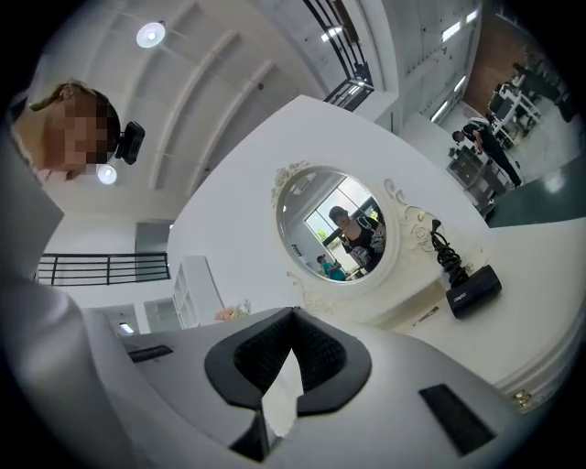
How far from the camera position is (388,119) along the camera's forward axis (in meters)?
1.920

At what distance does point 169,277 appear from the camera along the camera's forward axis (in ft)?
8.721

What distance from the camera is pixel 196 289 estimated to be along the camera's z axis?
3.387ft

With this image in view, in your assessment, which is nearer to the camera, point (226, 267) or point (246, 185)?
point (246, 185)

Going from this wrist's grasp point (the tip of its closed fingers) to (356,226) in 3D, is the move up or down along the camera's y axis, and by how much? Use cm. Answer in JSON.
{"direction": "up", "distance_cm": 8.2}

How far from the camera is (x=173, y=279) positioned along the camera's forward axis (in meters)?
2.363

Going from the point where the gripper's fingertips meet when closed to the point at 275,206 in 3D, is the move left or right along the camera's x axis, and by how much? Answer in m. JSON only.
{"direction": "left", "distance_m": 0.088}

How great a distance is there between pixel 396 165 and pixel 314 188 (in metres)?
0.362

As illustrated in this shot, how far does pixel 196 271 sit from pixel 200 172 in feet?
15.088

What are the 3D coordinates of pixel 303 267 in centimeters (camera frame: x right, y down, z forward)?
(4.9, 15.9, 63.6)

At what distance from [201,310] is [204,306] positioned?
0.134 ft

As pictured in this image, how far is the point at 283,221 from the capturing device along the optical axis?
2.383ft

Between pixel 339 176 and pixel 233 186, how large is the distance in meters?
0.821

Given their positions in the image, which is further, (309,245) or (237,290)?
(237,290)

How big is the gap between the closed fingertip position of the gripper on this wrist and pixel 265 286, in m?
0.726

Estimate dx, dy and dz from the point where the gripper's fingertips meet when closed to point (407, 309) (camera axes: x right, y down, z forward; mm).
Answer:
(365, 182, 219)

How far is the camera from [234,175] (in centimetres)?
102.6

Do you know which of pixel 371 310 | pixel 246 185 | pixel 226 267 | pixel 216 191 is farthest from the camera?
pixel 216 191

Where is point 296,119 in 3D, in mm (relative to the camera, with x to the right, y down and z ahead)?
(20, -702, 705)

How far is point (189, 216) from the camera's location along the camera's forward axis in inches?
65.94

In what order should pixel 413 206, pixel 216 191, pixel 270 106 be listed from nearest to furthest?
pixel 413 206 < pixel 216 191 < pixel 270 106

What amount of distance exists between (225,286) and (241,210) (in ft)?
2.122

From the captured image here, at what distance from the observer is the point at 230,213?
1019 mm

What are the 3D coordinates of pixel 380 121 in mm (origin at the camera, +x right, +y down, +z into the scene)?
(1581, -2039, 1838)

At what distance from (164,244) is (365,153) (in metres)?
4.722

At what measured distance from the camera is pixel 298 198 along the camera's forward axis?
68.2 cm

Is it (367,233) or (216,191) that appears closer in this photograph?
(367,233)
